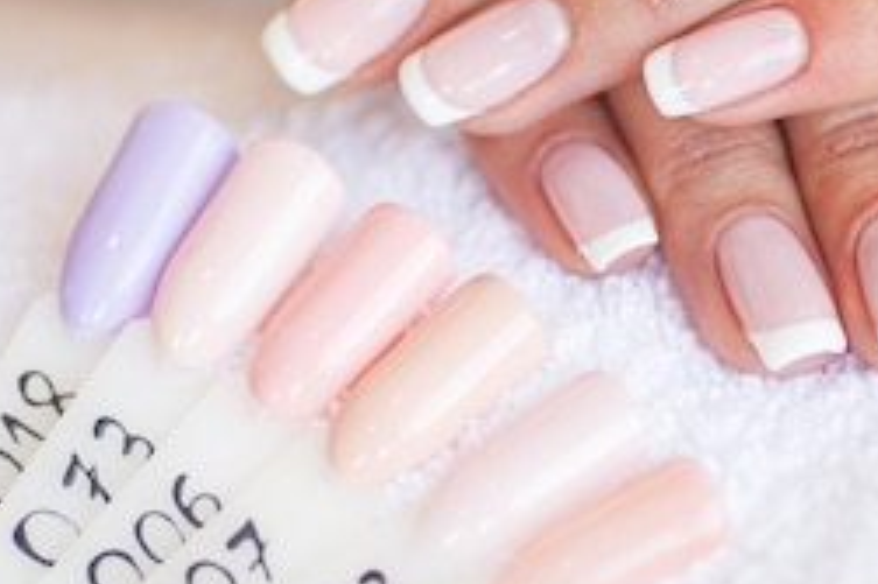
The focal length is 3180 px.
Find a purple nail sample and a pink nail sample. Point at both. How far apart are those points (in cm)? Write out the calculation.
Purple nail sample: at (141, 215), depth: about 30.4 cm
Pink nail sample: at (613, 550), depth: about 27.9 cm
Gap in the image plane: about 5.4 cm
Depth gap = 30.4 - 27.9 = 2.5 cm
Distance = sqrt(gap in the image plane^2 + depth gap^2) = sqrt(5.4^2 + 2.5^2) = 6.0 cm
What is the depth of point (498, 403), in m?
0.294
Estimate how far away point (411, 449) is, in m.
0.291
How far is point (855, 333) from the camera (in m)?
0.302
